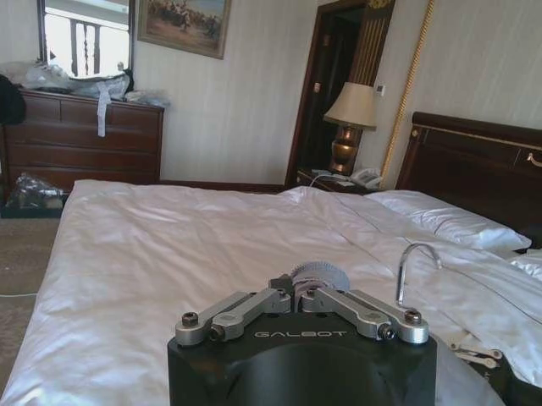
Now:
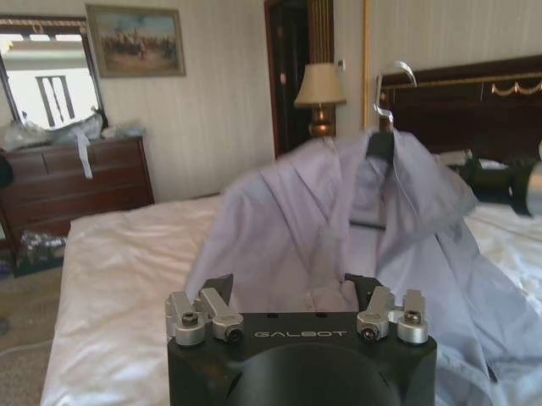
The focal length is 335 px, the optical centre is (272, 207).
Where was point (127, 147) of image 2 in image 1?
[147, 116]
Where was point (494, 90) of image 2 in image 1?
[530, 159]
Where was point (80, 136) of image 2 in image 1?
[103, 93]
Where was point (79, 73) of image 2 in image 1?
[115, 27]
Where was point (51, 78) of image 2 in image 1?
[86, 25]
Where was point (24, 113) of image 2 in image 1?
[52, 55]
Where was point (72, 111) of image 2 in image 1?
[98, 63]
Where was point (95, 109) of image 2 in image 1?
[123, 68]
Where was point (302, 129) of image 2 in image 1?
[325, 144]
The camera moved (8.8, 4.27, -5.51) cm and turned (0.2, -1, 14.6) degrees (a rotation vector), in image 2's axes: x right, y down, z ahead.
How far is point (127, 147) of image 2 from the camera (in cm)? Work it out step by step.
Same point in image 1: (147, 116)
Lens distortion: small
Corrected for the turn = (147, 116) rotated by (-0.2, 1, -14.6) degrees = (135, 151)
Shift in x = 135 − 127 = 8 px, too small to triangulate
Depth by eye ≈ 291.5 cm
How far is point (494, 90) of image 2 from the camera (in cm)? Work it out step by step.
Same point in image 1: (530, 159)
Lens distortion: small
Corrected for the turn = (530, 159) rotated by (-0.2, 1, -14.6) degrees = (518, 95)
Shift in x = 518 − 494 = 24 px
Pixels from centre = 518 − 272 = 246 px
Depth = (focal length × move right − pixels from centre × move ahead) ÷ shift = (335 × 8.8 − 246 × (-5.51)) ÷ 24 = (2948 − (-1355.46)) ÷ 24 = 4303.46 ÷ 24 = 179.3 cm
